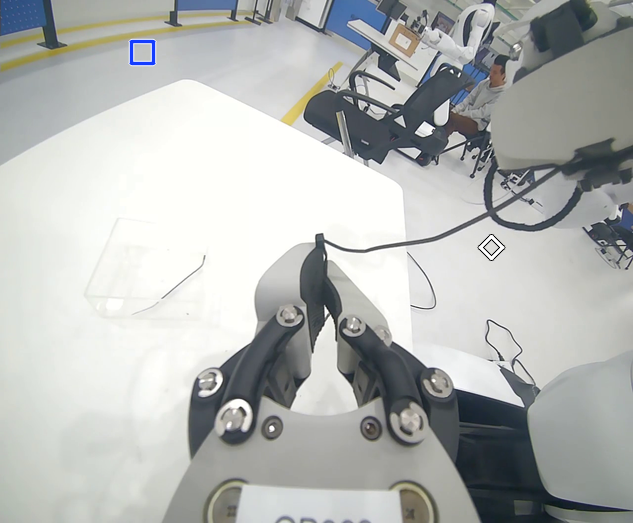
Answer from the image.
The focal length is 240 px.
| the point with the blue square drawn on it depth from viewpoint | 68.0 inches. |
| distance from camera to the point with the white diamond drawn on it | 77.7 inches. |
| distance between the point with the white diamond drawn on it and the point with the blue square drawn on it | 129.2 inches. |
